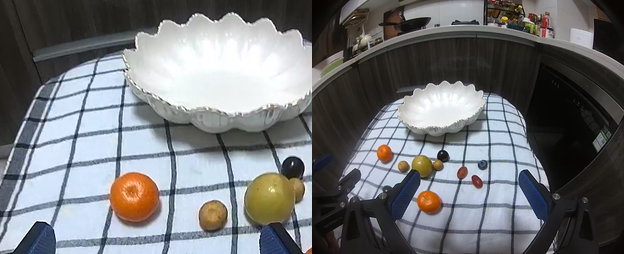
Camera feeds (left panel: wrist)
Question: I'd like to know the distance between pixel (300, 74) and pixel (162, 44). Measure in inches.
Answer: Around 8.8 in

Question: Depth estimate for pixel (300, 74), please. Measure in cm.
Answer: Around 36.9 cm

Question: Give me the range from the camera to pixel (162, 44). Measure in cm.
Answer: Around 45.3 cm

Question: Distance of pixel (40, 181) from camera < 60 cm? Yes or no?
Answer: Yes

